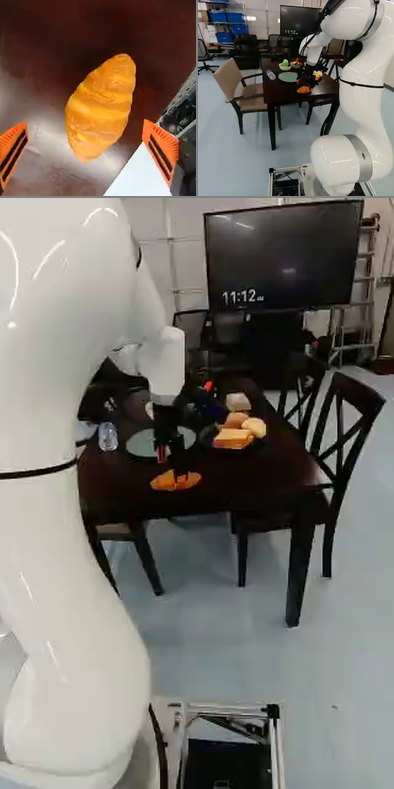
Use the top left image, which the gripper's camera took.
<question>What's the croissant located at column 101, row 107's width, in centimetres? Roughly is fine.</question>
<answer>Looks like 7 centimetres.</answer>
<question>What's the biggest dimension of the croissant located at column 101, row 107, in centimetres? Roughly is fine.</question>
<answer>It's 11 centimetres long.</answer>
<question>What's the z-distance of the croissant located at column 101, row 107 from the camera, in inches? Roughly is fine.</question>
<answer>The croissant located at column 101, row 107 sits about 6 inches away.</answer>
